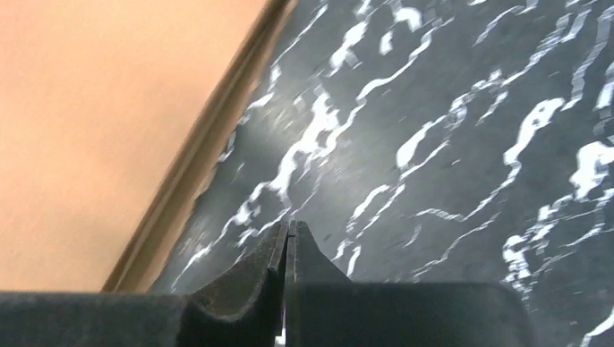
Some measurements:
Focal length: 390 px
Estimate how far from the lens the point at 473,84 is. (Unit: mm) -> ~254 millimetres
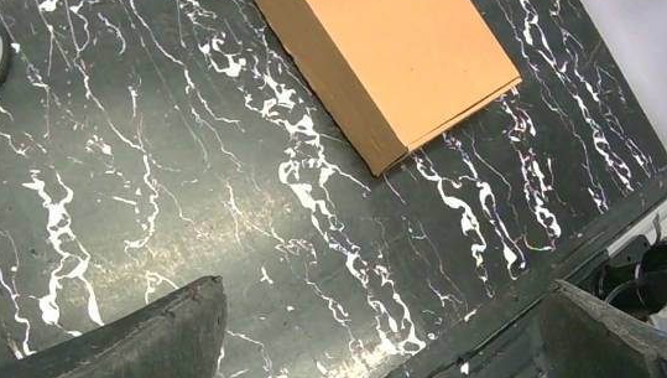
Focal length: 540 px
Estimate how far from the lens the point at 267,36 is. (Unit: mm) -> ~542 millimetres
